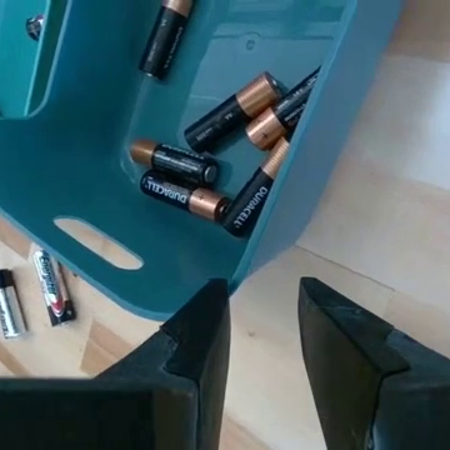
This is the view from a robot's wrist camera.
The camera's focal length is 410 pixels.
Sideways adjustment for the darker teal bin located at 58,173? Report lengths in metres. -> left: 0.086 metres
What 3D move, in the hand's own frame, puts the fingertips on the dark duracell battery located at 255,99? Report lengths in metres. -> right: 0.005 metres, up: 0.046 metres, forward: 0.091 metres
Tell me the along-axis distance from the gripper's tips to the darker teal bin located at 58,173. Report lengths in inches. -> 3.5 inches
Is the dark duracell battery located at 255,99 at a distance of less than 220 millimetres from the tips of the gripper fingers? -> yes
